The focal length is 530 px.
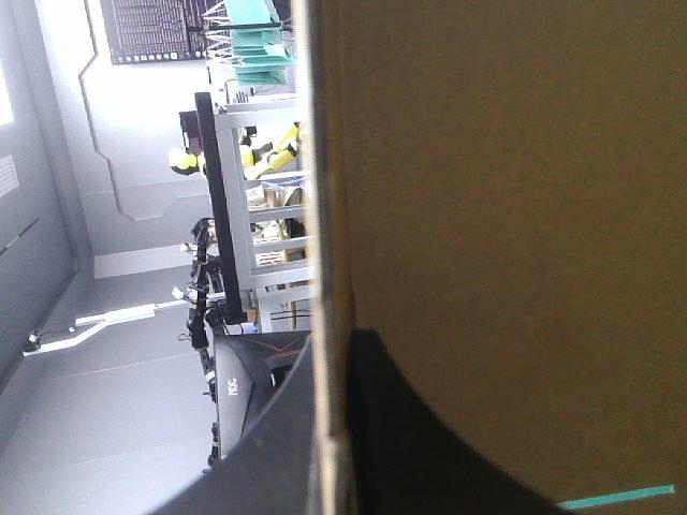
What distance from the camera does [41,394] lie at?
160.43 inches

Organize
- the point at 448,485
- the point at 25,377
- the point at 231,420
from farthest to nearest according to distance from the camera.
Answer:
1. the point at 25,377
2. the point at 231,420
3. the point at 448,485

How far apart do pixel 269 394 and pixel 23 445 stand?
8.970 feet

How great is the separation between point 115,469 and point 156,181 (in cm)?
269.2

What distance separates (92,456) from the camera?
137.40 inches

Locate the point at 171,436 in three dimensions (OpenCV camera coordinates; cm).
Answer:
(-113.1, 138.4, 360.5)

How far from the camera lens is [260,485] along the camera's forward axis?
64mm

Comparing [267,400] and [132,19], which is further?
[132,19]

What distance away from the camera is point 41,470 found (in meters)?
3.424

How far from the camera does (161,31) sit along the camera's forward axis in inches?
183.25

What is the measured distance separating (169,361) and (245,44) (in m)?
2.597

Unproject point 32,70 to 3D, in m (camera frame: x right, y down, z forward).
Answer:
(-2.600, -1.368, 4.554)

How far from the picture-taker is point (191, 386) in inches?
158.79

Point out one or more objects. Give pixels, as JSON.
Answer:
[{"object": "board", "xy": [515, 215]}]

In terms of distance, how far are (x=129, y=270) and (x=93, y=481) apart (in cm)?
247.7

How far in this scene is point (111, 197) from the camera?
5143 millimetres

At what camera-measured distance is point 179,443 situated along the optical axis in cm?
354.3

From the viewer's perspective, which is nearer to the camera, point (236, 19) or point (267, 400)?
point (267, 400)
